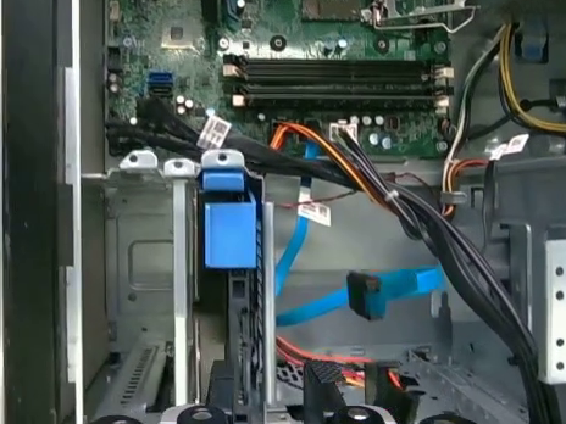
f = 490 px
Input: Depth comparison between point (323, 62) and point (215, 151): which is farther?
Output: Point (323, 62).
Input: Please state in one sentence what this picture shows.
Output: The picture shows the inside of an open desktop computer case, with a green circuit board, a metal chassis and several cables.
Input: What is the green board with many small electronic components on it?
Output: A computer motherboard
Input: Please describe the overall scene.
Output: The interior of a computer case is viewed from the robot's wrist or a hand-held gripper, with a circuit board along the top and bare grey metal below it. A bundle of black, orange and yellow wires crosses the case, and a flat blue cable with a black connector lies loose in the middle. A bright blue plastic part is mounted between metal brackets on the left.
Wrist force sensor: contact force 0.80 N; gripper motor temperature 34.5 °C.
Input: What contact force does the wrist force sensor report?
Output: 0.80 N
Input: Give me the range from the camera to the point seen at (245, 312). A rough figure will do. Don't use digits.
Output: Twenty-one centimetres.
